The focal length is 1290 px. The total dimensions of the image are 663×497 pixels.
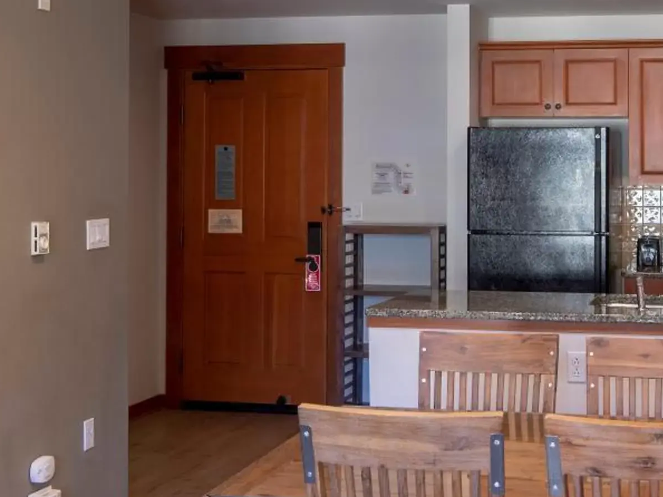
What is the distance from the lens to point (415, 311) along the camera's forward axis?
181 inches

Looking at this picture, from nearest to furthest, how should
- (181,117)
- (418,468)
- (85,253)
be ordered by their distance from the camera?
(418,468) → (85,253) → (181,117)

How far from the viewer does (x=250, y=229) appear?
7533mm

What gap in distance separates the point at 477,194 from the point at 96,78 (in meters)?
2.34

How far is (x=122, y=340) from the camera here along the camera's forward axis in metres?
5.03

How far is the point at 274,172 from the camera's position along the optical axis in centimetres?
748

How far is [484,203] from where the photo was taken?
6420 millimetres

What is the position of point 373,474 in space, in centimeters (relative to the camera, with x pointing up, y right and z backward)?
(-43, 8, -244)

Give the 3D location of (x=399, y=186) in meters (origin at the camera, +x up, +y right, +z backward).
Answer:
(0.35, 0.38, -7.31)

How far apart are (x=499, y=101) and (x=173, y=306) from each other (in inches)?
89.9

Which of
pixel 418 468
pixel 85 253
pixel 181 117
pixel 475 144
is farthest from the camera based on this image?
pixel 181 117

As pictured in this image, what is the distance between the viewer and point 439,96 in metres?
7.22

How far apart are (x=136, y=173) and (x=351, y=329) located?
1.52 m

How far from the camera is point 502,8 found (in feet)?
22.0

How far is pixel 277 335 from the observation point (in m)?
7.49

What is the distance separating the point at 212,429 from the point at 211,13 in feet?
7.57

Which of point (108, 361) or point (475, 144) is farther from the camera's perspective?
point (475, 144)

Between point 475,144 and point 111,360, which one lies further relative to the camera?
point 475,144

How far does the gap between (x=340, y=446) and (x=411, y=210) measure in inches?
193

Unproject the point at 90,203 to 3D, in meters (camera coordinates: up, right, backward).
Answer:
(0.17, -0.88, -4.70)

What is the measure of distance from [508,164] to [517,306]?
1810 mm

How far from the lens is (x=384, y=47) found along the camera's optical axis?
728cm
